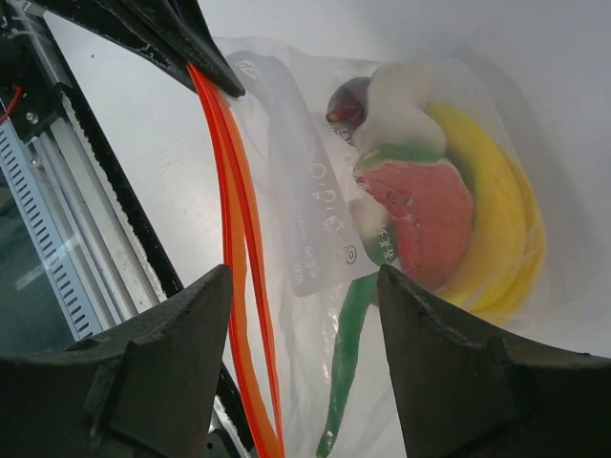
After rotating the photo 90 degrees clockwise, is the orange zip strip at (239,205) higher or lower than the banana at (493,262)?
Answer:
higher
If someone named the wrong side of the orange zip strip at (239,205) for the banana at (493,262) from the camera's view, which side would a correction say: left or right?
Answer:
right
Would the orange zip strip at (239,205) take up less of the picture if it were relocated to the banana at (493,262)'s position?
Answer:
yes
